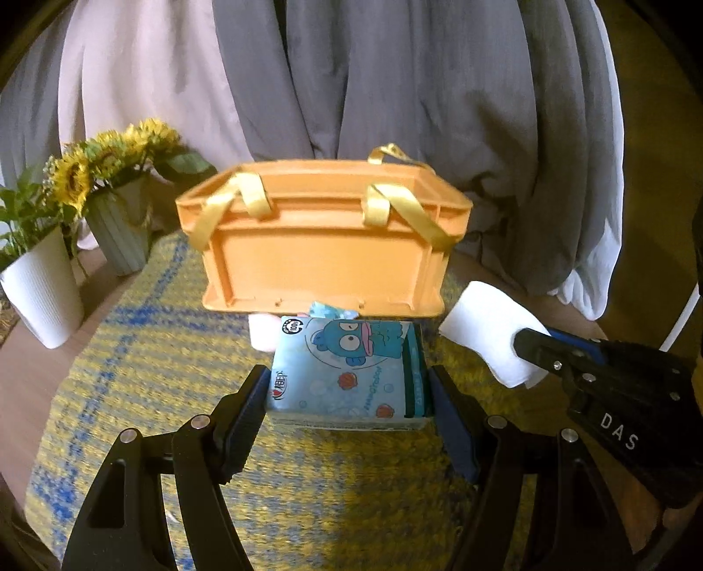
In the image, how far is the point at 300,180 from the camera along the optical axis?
1.194 ft

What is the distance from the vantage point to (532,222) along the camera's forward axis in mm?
348

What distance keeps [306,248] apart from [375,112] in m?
0.263

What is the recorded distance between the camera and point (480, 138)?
34.9 centimetres

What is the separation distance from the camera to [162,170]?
0.382 m

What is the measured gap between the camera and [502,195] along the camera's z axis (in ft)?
1.312

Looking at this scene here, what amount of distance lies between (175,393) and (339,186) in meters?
0.338

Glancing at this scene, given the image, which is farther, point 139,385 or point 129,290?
point 129,290

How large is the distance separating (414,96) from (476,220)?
23.7cm

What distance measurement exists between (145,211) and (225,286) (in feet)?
0.837

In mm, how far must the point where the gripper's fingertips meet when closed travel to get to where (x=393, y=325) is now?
31

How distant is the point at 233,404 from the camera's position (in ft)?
0.281

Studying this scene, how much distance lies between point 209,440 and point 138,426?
0.627 feet

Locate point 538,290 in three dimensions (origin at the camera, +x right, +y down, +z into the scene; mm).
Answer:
(303, -12, 352)

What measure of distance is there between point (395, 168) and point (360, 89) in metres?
0.141

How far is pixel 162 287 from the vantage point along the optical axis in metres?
0.335

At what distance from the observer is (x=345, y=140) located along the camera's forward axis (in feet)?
1.266

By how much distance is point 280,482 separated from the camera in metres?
0.158

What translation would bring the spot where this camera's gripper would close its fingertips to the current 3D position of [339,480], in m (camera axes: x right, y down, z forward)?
(-0.006, 0.097, 0.032)

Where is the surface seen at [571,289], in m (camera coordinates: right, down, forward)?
(0.380, -0.016, 0.343)

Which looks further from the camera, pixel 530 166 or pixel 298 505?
pixel 530 166

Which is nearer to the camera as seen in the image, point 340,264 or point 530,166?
point 340,264

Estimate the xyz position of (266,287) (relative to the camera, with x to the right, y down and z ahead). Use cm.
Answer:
(-9.0, -1.3, 28.9)

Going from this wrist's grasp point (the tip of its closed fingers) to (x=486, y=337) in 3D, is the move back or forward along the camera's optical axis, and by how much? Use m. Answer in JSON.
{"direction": "forward", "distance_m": 0.022}

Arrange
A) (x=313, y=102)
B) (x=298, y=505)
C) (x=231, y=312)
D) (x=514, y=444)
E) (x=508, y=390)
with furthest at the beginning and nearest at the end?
(x=313, y=102), (x=231, y=312), (x=508, y=390), (x=298, y=505), (x=514, y=444)

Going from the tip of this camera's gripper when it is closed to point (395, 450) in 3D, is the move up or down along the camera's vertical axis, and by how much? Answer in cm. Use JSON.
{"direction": "down", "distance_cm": 8.3}

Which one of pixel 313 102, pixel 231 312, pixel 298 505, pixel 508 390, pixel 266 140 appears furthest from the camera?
pixel 266 140
